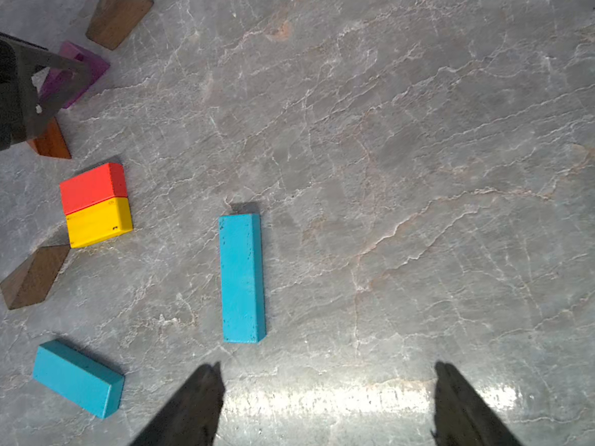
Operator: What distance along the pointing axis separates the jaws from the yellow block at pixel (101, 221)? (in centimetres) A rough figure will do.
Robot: Roughly 19 cm ahead of the tips.
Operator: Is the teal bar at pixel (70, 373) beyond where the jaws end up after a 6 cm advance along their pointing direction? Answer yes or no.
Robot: yes
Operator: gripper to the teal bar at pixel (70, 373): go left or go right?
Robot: Easy: left.
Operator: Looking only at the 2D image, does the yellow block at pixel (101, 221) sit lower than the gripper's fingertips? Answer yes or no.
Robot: No.
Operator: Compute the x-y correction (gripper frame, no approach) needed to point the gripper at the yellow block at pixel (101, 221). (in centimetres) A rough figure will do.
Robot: The gripper should go 19 cm left and 6 cm down.
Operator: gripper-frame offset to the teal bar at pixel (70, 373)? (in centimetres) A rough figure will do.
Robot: Measured from the fingertips in the gripper's own frame, the teal bar at pixel (70, 373) lies 22 cm left, 18 cm down and 14 cm forward.
